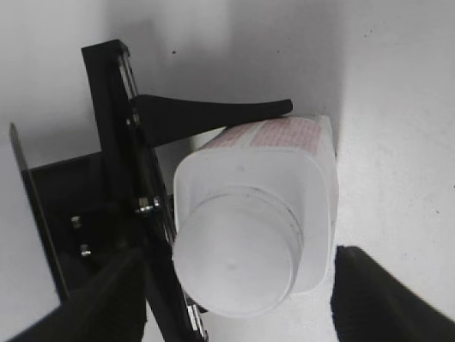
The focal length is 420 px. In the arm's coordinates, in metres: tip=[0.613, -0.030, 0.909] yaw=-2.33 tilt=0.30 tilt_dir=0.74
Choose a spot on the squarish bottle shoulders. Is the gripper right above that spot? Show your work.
Squarish bottle shoulders: at (314, 185)
Where the gripper would land: (245, 268)
Gap right in the image: about 0.016 m
Gap up in the image: about 0.018 m
Image right, in the arm's axes = (cos(yaw), sin(yaw)) = (cos(-2.33), sin(-2.33)) = (-0.688, -0.725)
Image up, in the arm's axes = (-sin(yaw), cos(yaw)) = (0.725, -0.688)
Move = gap right * image right + gap up * image up = 0.016 * (-0.688, -0.725) + 0.018 * (0.725, -0.688) = (0.002, -0.024) m
New position = tip + move = (0.613, -0.030) + (0.002, -0.024) = (0.615, -0.054) m
Distance to move = sqrt(0.002^2 + (-0.024)^2) = 0.024 m
Lined up (within 0.02 m)? 0.024 >= 0.02, so no
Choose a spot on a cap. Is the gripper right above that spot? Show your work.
Cap: at (236, 252)
Where the gripper would land: (245, 268)
Gap right in the image: about -0.003 m
Gap up in the image: about 0.005 m
Image right, in the arm's axes = (cos(yaw), sin(yaw)) = (cos(-2.33), sin(-2.33)) = (-0.688, -0.725)
Image up, in the arm's axes = (-sin(yaw), cos(yaw)) = (0.725, -0.688)
Move = gap right * image right + gap up * image up = -0.003 * (-0.688, -0.725) + 0.005 * (0.725, -0.688) = (0.006, -0.001) m
New position = tip + move = (0.613, -0.030) + (0.006, -0.001) = (0.619, -0.031) m
Distance to move = sqrt(0.006^2 + (-0.001)^2) = 0.006 m
Lined up (within 0.02 m)? 0.006 < 0.02, so yes
